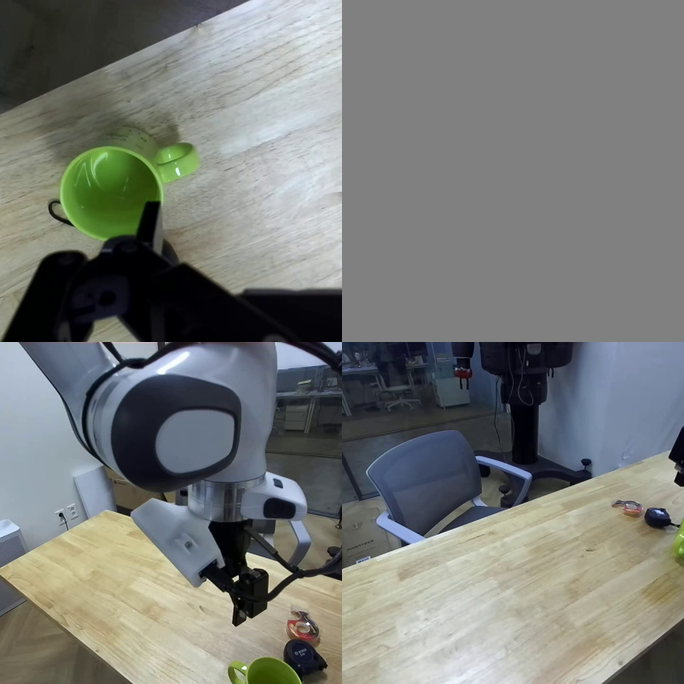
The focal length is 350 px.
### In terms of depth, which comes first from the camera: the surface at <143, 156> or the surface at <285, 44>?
surface at <143, 156>

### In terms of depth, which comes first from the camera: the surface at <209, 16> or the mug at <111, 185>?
mug at <111, 185>

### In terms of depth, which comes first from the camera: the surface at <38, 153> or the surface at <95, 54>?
surface at <38, 153>

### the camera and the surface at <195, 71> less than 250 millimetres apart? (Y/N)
N

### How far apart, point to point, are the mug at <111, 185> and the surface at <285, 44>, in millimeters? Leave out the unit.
232

